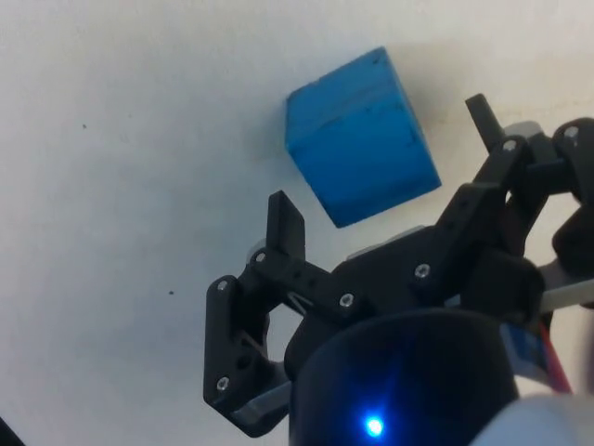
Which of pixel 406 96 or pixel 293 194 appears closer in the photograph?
pixel 406 96

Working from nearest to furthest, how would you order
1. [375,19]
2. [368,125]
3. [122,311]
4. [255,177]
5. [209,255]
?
[368,125], [375,19], [255,177], [209,255], [122,311]

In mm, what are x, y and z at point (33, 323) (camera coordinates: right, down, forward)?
(-167, 57, 360)

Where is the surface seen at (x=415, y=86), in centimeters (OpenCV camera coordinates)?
(5.4, -6.8, 26.4)

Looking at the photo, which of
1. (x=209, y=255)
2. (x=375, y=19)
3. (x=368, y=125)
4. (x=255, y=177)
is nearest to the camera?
(x=368, y=125)

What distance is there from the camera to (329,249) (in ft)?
1.060

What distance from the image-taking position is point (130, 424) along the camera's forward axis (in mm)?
426

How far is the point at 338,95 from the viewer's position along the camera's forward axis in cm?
23.6

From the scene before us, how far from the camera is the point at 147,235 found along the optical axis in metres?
0.317

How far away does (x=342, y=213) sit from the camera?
0.245m

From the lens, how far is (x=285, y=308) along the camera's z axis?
35.0cm

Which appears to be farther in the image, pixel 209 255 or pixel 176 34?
pixel 209 255

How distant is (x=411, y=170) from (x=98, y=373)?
0.893 ft

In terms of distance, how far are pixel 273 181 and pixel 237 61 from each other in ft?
0.215

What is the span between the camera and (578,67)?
25.9cm

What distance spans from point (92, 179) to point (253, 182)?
0.273 feet

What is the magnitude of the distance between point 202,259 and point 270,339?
7.9 cm

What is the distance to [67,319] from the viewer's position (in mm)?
357

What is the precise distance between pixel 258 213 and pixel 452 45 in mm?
128

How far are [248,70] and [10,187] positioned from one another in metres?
0.142

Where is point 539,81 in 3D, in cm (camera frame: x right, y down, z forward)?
(11.1, -7.0, 26.3)

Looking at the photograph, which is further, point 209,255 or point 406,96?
point 209,255

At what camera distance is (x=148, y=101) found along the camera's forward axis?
26.8 centimetres
